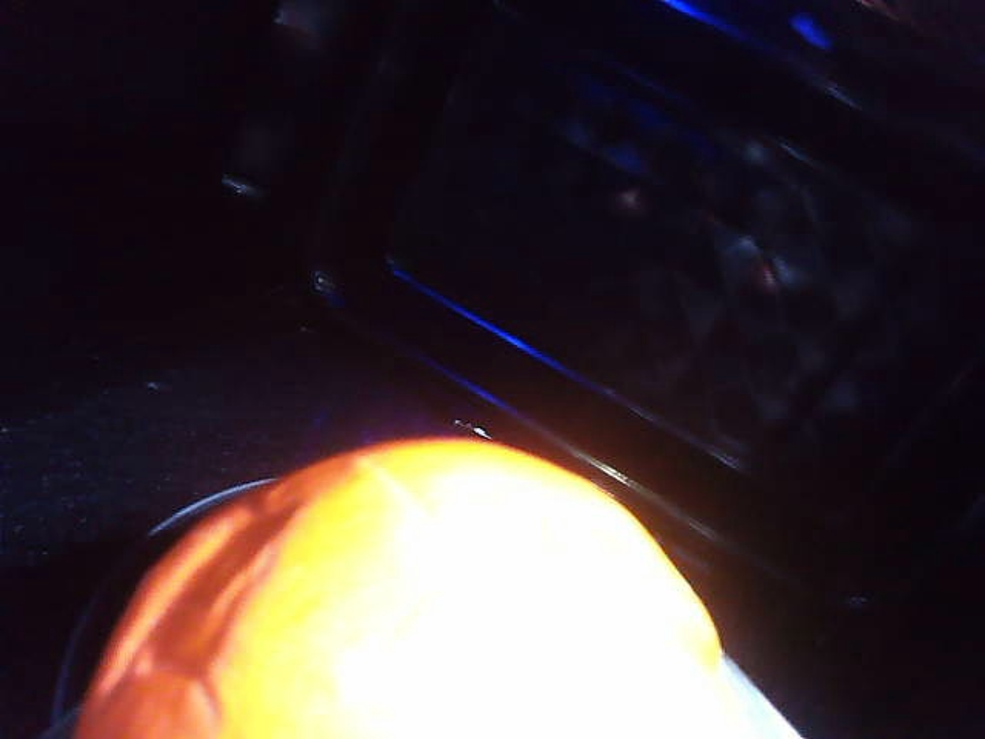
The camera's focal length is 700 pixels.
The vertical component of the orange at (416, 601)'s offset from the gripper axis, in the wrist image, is 2.4 cm up.
